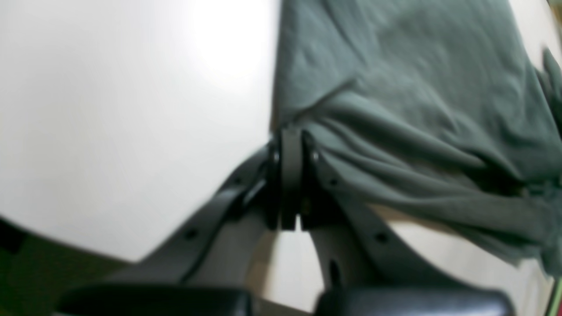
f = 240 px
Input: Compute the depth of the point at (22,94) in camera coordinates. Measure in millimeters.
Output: 75 millimeters
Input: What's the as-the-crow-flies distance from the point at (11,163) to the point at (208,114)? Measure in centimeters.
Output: 6.4 centimeters
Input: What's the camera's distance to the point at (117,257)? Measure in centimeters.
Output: 8.6 centimeters
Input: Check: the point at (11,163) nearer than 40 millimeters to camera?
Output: no
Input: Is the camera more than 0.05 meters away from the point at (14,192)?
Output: yes
